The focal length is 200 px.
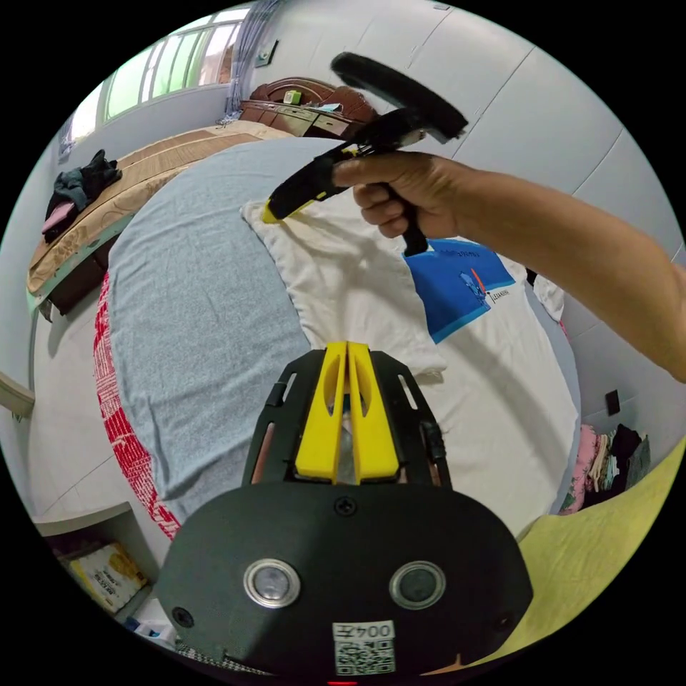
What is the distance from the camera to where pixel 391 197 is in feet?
0.470

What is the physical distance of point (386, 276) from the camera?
247 mm

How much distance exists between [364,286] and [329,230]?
107 mm

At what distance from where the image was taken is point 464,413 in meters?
0.208

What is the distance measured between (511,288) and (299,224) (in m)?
0.533

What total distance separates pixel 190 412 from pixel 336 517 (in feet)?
0.488

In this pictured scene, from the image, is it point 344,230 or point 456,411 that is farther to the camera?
point 344,230

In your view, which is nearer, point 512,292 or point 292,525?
point 292,525

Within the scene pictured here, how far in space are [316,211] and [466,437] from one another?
369 millimetres

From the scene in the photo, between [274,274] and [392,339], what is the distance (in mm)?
146

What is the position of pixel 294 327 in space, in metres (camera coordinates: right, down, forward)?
(-0.050, -0.021, 0.185)

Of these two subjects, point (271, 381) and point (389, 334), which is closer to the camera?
point (271, 381)

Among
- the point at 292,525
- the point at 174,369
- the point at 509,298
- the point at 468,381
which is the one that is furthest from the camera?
the point at 509,298

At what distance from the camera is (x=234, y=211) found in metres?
0.224

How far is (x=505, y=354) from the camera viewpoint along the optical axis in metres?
0.285

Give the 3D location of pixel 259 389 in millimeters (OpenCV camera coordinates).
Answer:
(-72, 32, 154)

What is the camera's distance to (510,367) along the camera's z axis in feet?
0.906

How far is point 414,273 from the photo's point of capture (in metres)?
0.278

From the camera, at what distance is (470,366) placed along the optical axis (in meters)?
0.241

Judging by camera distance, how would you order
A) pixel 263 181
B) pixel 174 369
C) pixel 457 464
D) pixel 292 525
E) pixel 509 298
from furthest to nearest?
pixel 509 298, pixel 263 181, pixel 457 464, pixel 174 369, pixel 292 525

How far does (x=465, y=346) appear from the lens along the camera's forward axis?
0.253 m

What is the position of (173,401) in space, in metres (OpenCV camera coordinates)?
(-0.143, 0.043, 0.124)

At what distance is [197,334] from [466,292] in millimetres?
388
